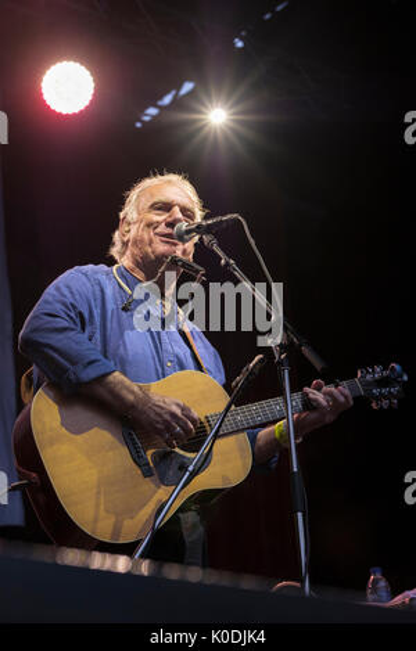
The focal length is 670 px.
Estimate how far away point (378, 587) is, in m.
4.234
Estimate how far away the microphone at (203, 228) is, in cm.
278.7
